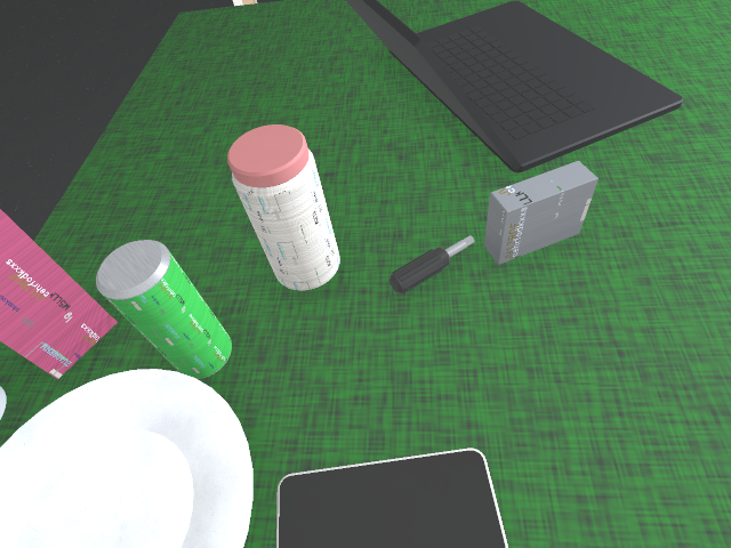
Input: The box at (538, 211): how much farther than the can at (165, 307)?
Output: roughly 7.6 cm
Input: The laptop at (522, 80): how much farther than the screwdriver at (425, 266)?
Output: roughly 17.8 cm
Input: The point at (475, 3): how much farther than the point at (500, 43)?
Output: roughly 11.4 cm
